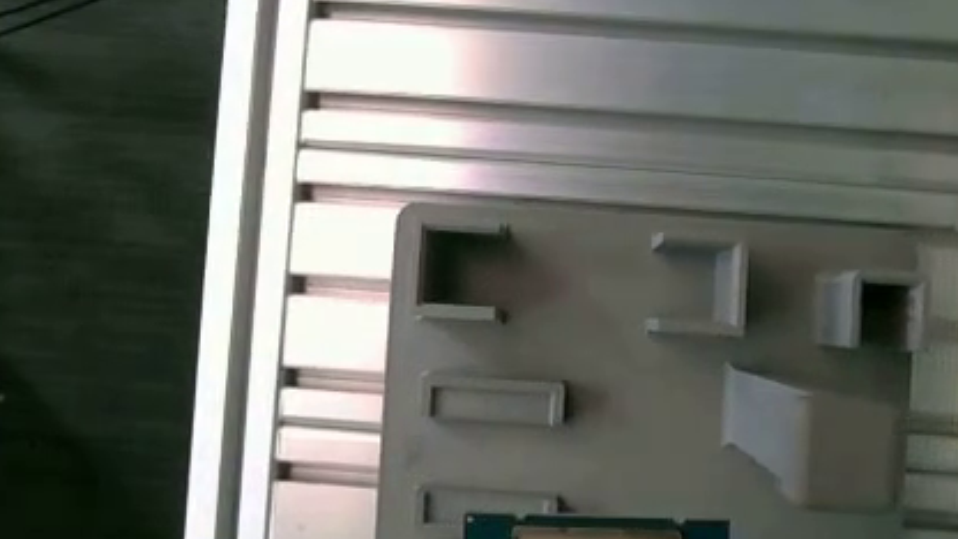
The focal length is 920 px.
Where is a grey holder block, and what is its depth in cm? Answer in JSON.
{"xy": [830, 448], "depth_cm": 24.0}
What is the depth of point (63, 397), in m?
1.229
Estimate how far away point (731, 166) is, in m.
0.389
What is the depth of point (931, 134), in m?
0.387
